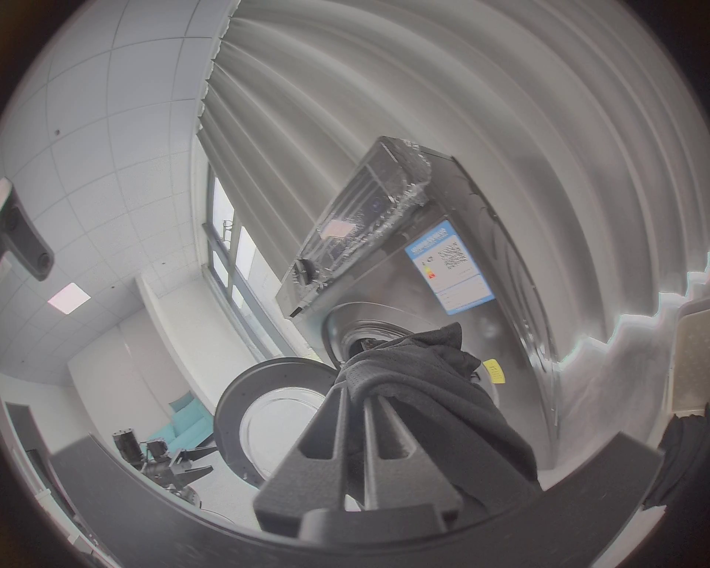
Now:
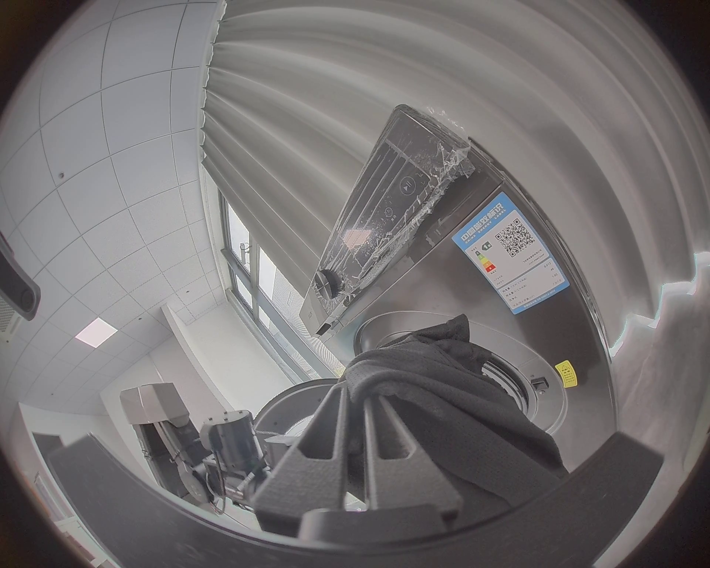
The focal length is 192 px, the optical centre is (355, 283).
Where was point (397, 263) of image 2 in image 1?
[362, 262]
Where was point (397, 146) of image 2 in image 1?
[374, 171]
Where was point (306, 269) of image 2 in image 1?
[286, 255]
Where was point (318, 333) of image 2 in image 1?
[291, 315]
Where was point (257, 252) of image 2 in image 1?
[238, 230]
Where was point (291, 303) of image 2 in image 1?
[266, 286]
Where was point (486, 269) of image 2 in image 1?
[429, 276]
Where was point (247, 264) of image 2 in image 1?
[227, 242]
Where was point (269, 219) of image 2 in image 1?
[256, 201]
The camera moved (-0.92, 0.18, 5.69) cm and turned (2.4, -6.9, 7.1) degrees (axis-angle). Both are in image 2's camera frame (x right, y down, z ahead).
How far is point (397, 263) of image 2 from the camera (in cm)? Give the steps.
In image 1: (362, 262)
Lens distortion: small
Corrected for the turn = (362, 262) rotated by (-2.4, 6.9, -7.1) degrees = (383, 268)
Parallax in x = 383 − 397 = -14 px
Pixels from centre = 383 − 355 = 28 px
Depth = (focal length × move right − pixels from centre × move ahead) ÷ parallax = (192 × (-0.92) − 28 × 5.69) ÷ (-14) = (-176.64 − 159.32) ÷ (-14) = -335.96 ÷ (-14) = 24.0 cm
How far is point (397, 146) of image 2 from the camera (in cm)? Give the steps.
In image 1: (374, 171)
Lens distortion: too large to triangulate
Depth by eye ≈ 16.2 cm
